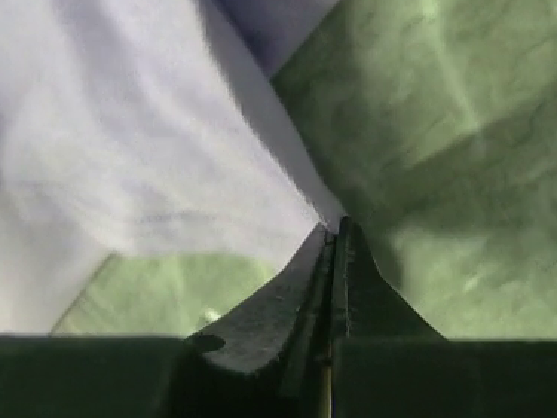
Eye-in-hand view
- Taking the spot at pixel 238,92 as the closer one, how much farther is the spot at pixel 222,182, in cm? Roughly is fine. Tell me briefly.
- Just about 3 centimetres.
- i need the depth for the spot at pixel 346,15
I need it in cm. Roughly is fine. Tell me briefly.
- That's 12 centimetres.
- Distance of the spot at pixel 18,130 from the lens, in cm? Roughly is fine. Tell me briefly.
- Around 21 centimetres.
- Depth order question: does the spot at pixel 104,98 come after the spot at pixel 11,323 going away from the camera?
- no
